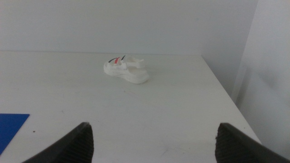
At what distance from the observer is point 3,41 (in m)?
0.613

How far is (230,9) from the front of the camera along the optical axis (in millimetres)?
603

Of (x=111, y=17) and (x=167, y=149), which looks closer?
(x=167, y=149)

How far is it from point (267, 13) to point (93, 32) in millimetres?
488

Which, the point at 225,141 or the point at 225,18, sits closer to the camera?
the point at 225,141

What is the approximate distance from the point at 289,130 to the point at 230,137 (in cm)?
47.1

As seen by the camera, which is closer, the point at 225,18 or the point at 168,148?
the point at 168,148

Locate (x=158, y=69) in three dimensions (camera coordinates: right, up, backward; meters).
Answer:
(0.036, 0.032, -0.565)

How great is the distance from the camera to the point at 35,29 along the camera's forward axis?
23.62 inches

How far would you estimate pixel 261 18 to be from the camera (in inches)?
22.83

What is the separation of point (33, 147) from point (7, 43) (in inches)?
17.80

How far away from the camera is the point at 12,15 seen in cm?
57.6

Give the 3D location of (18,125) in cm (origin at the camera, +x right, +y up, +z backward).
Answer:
(-21.2, -7.4, -34.3)

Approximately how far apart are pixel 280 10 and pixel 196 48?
237mm

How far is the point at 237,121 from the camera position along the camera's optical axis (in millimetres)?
374

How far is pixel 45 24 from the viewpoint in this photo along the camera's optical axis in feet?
1.951

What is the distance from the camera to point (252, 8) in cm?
60.4
